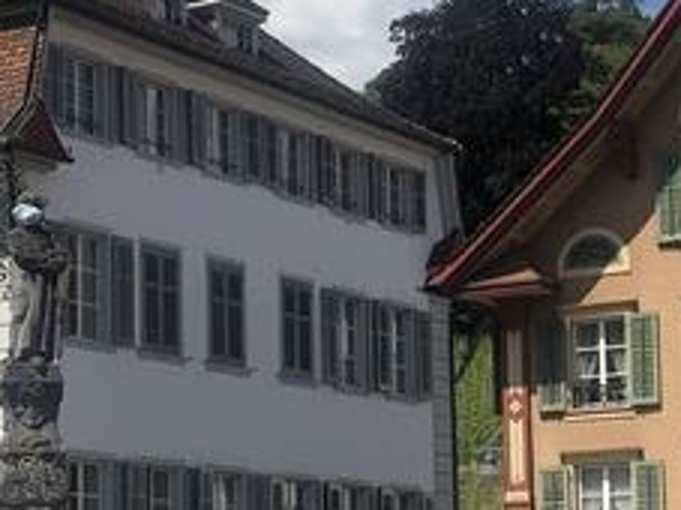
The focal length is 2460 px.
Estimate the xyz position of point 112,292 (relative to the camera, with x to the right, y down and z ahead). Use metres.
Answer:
(-3.47, 0.58, 37.75)

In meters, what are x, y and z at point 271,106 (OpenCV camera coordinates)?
(-1.17, -2.54, 42.50)

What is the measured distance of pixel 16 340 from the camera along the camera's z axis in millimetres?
15995

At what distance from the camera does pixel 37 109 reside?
3592 centimetres

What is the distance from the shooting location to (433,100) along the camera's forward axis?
68.3 meters

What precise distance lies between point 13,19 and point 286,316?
313 inches

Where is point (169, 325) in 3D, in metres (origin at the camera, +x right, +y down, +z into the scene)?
(-2.71, 1.12, 39.19)

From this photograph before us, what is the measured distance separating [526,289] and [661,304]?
1961 millimetres

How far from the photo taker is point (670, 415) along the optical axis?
34.0 metres

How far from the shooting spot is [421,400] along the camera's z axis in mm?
46648

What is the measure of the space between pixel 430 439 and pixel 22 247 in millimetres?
30784

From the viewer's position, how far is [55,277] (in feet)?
54.2

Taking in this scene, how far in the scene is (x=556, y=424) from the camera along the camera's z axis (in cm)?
3485

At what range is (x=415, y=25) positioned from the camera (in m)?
69.5

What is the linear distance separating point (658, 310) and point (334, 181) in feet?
37.0

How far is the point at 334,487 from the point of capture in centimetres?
4334
